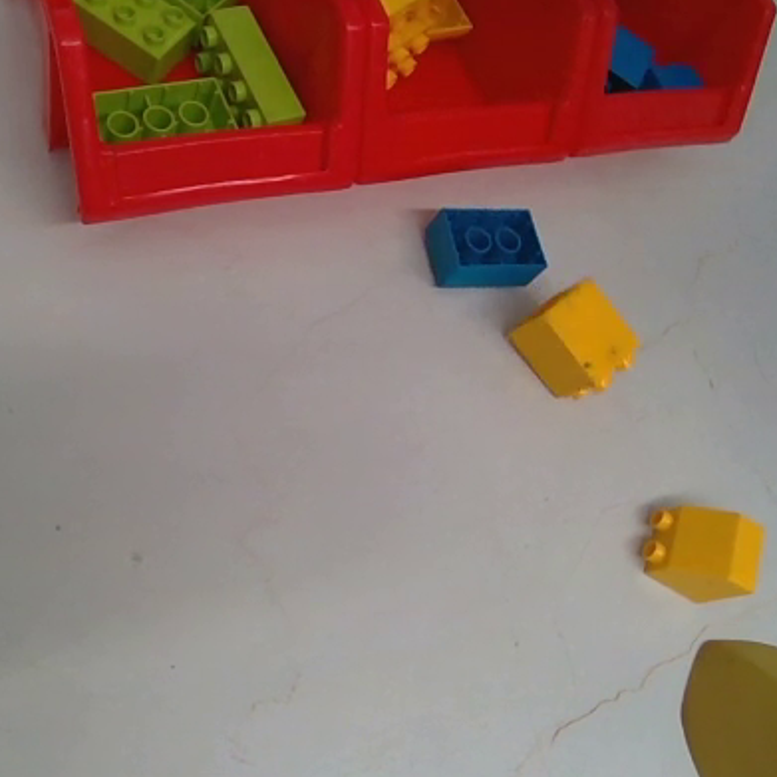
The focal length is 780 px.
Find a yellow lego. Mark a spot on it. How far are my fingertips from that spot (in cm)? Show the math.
Where the fingertips would meet: at (292, 685), depth ≈ 9.4 cm
Yellow lego: at (577, 340), depth ≈ 34.1 cm
Forward = object depth - fingertip depth = 34.1 - 9.4 = 24.7 cm
Right of the fingertips ≈ 12.9 cm
Down from the fingertips ≈ -5.8 cm
Distance = √(forward² + right² + down²) = √(24.7² + 12.9² + (-5.8)²) = 28.5 cm
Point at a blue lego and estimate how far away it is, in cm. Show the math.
Position in the image: (479, 247)
Opposite edges: (426, 248), (541, 248)
Span in the image = 541 - 426 = 115 px
Real span ≈ 5.3 cm
Distance = focal length × real span / span in the image = 780 × 5.3 / 115 = 35.9 cm
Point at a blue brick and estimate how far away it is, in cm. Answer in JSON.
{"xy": [664, 76], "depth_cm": 42.1}
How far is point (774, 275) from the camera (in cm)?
43.9
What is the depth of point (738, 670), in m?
0.08
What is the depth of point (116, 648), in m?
0.27
